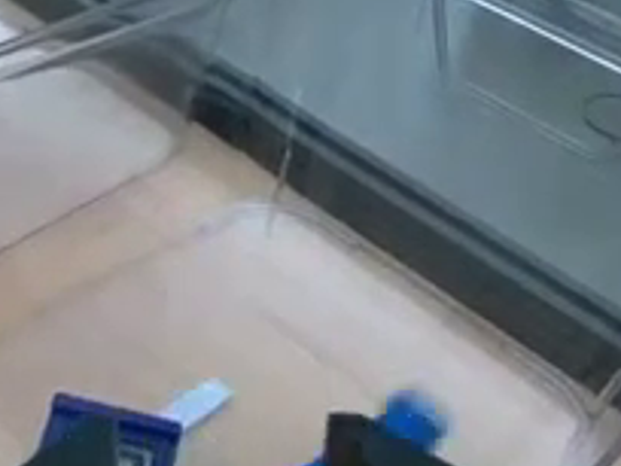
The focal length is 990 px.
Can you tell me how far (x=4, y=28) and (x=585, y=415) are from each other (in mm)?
287

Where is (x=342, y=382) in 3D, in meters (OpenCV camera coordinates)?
(0.009, 0.047, 0.311)

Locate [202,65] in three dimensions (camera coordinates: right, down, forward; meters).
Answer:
(-0.040, -0.060, 0.358)

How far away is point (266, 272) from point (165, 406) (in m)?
0.074

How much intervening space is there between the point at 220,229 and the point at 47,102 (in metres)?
0.101

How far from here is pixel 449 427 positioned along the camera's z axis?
30.8 cm

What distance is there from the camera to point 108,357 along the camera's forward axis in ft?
0.965

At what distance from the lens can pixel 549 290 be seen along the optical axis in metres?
0.342

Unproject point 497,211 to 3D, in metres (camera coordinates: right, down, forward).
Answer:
(0.061, -0.007, 0.354)

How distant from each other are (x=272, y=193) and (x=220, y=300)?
0.220 ft

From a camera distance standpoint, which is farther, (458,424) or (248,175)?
(248,175)

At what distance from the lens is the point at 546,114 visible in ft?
1.060

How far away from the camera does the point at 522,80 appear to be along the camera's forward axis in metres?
0.323

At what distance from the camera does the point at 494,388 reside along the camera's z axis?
12.83 inches

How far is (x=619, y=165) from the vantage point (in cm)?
31.6

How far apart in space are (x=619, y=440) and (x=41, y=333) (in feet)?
0.585

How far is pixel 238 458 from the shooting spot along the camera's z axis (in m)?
0.277

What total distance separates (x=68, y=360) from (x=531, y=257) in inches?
6.19

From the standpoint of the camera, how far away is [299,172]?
0.381 meters
